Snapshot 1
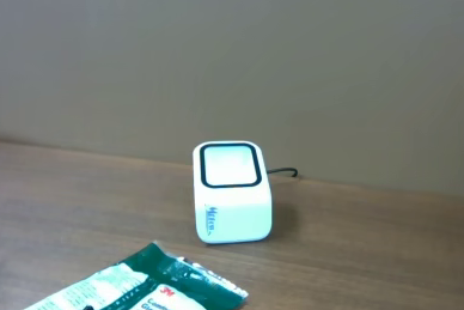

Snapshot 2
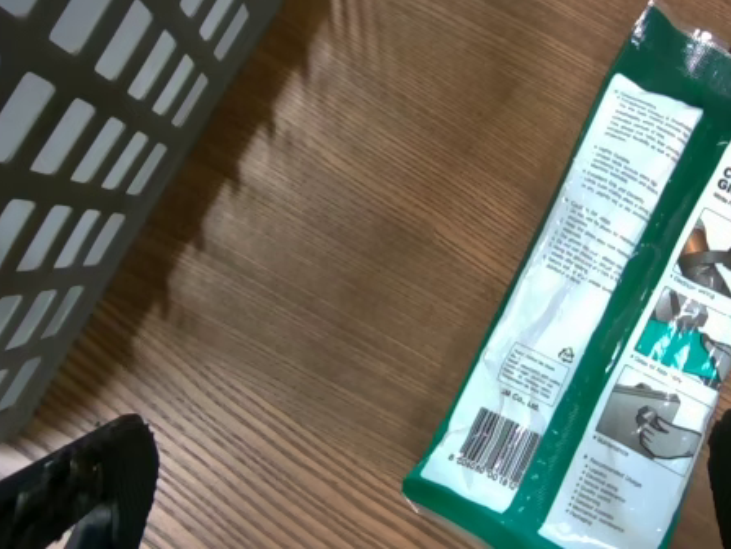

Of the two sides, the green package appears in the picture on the right.
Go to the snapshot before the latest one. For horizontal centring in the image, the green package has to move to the right.
